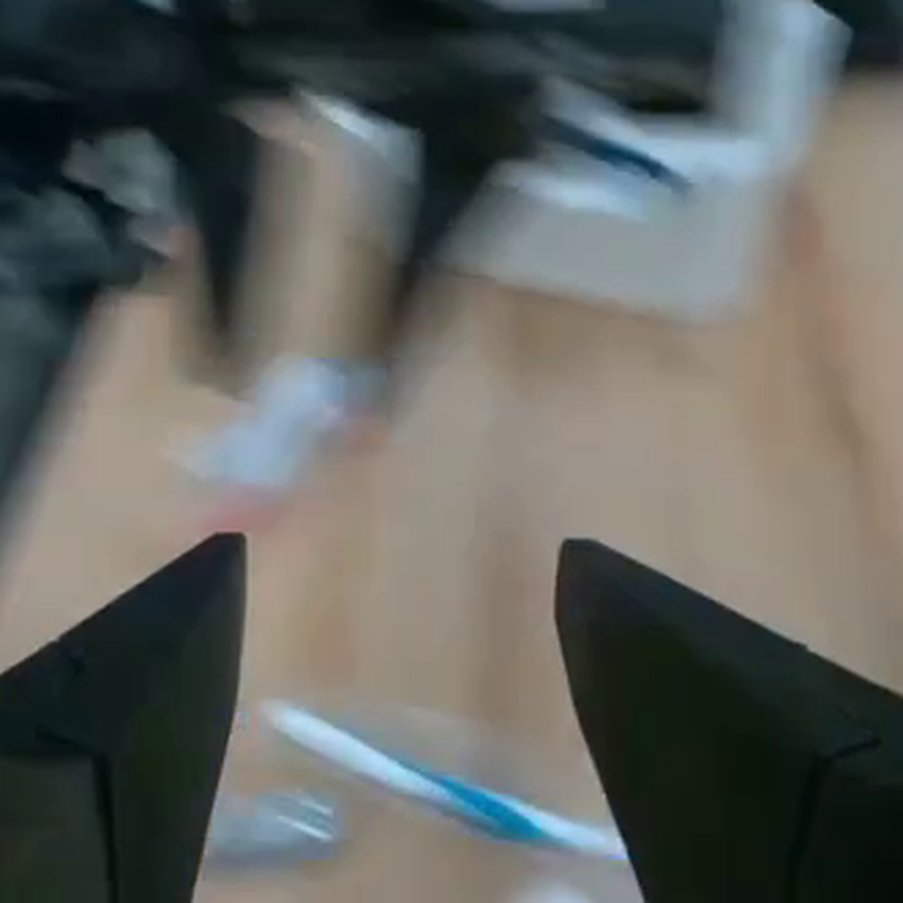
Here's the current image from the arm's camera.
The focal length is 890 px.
Query: In the image from the wrist camera, what shift lines the gripper up on the blue-bristled toothbrush at 511,819?
1) left 40 mm, then down 143 mm
2) right 40 mm, then down 143 mm
3) right 40 mm, then up 143 mm
4) left 40 mm, then up 143 mm
Result: 2
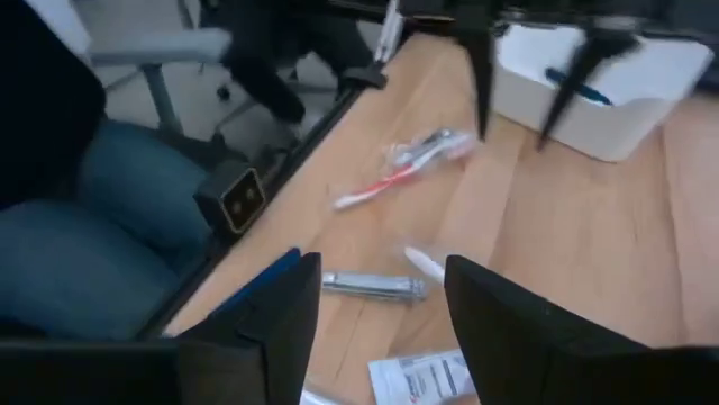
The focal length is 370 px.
Query: In the image from the wrist camera, what shift lines the gripper up on the white bin at 647,79?
1) left 303 mm, then down 46 mm
2) right 303 mm, then down 46 mm
3) left 303 mm, then up 46 mm
4) right 303 mm, then up 46 mm
Result: 4
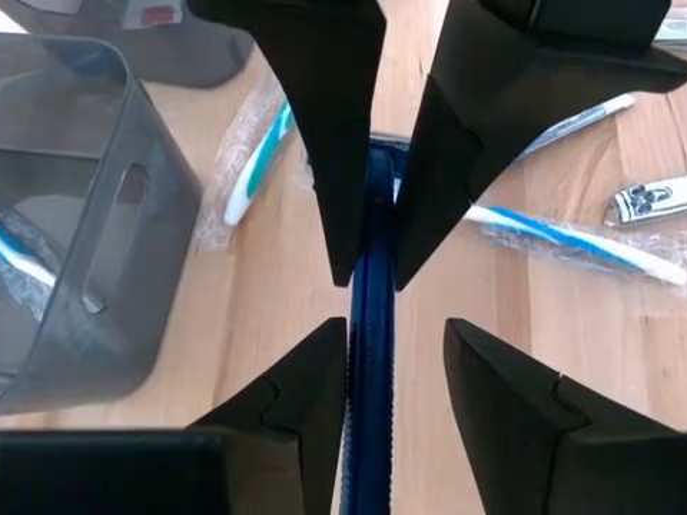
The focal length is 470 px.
Query: In the image from the wrist camera, what shift lines the gripper up on the toothbrush at 500,216?
1) left 54 mm, then up 4 mm
2) right 54 mm, then up 4 mm
Result: 2
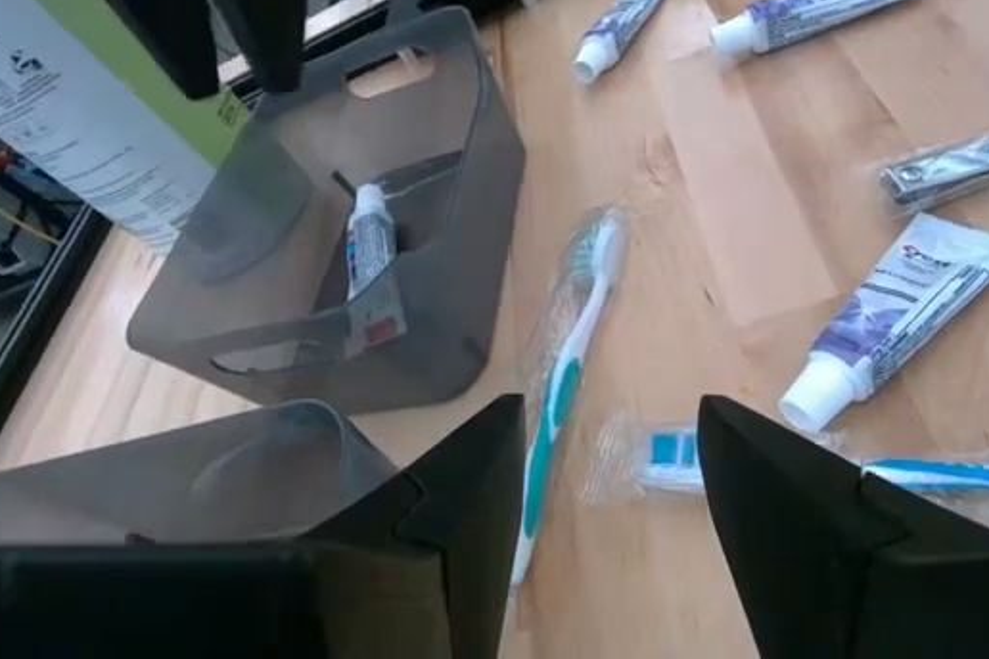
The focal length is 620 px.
Query: In the image from the wrist camera, what shift lines the gripper up on the small soft white tube at 943,259?
1) right 123 mm, then up 2 mm
2) left 123 mm, then up 2 mm
Result: 1
